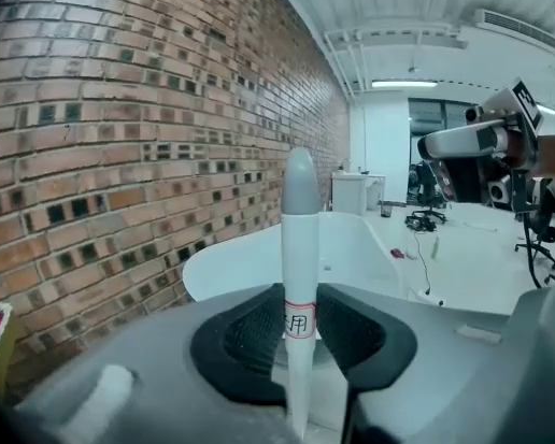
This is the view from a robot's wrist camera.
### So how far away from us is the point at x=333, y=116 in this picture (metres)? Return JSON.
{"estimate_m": 2.0}

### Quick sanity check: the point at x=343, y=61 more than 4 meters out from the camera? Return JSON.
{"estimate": false}

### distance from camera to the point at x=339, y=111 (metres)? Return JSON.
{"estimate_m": 2.2}

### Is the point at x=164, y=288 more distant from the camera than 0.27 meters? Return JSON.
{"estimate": true}

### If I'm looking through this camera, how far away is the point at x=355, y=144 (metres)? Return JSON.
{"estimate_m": 3.2}

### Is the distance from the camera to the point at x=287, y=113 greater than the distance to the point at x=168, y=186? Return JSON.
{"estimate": true}

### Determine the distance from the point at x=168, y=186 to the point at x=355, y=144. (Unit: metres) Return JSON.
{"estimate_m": 3.9}

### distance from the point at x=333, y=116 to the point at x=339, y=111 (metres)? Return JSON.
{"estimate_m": 0.4}

